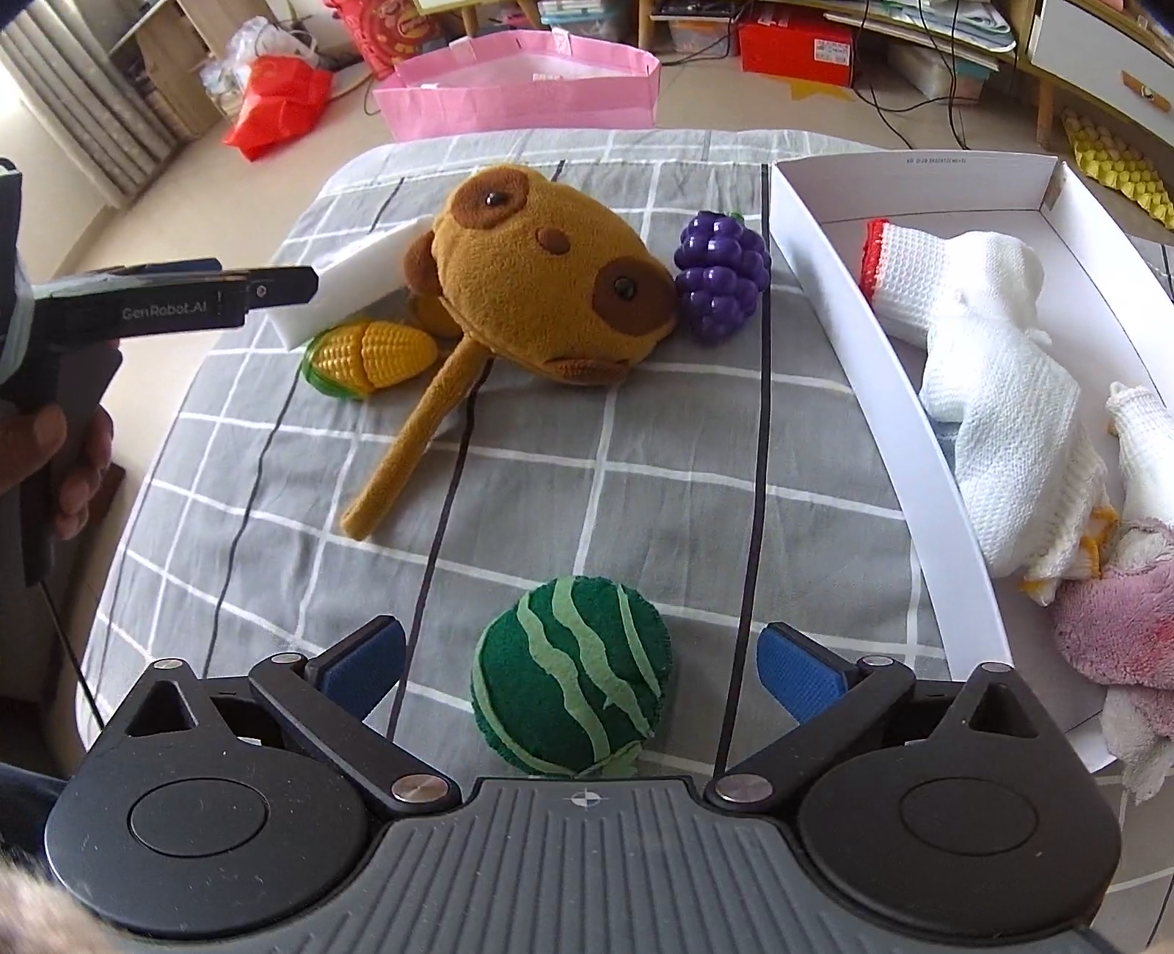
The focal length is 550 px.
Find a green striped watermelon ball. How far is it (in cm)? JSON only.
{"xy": [568, 676], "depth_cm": 16.6}
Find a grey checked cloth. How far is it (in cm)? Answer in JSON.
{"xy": [587, 470], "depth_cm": 23.3}
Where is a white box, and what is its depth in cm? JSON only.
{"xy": [910, 353], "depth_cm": 21.2}
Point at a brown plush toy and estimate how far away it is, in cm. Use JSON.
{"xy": [544, 286], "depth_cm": 21.0}
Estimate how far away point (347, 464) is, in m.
0.266
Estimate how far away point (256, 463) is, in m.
0.284
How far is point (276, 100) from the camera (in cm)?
98.0
